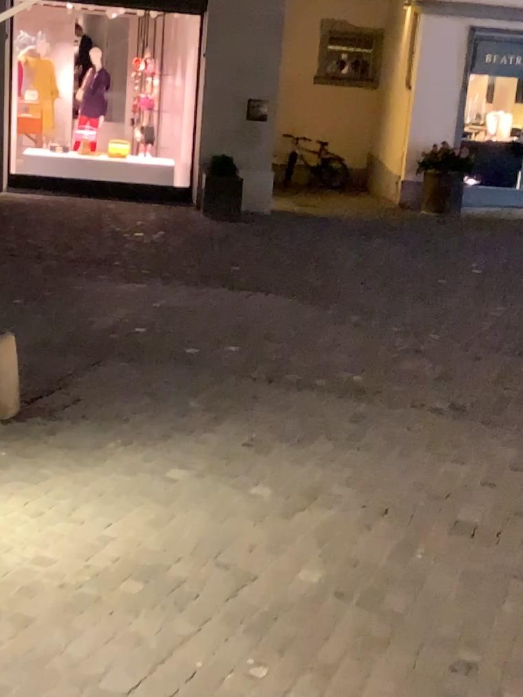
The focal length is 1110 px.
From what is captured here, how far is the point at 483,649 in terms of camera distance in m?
3.74

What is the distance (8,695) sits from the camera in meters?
3.13

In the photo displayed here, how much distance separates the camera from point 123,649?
348cm

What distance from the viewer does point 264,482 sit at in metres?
5.01

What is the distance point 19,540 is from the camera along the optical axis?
4.21 m

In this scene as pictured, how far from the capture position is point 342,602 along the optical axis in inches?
156

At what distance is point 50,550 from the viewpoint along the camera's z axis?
4.14 m

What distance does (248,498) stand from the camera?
4815mm
